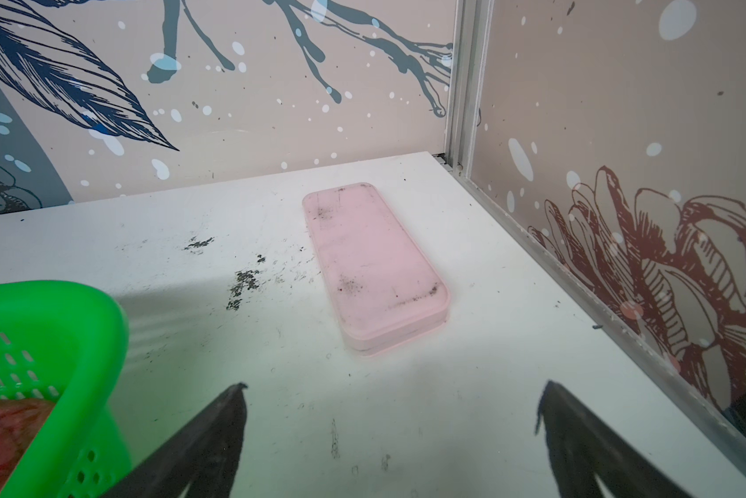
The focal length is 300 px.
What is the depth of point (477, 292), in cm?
27.1
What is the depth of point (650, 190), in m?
0.246
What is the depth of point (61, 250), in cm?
31.9
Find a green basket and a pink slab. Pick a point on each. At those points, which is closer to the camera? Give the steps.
Green basket: at (50, 333), depth ≈ 14.2 cm
Pink slab: at (389, 294), depth ≈ 23.1 cm
Comparison: 14.2 < 23.1
Closer: green basket
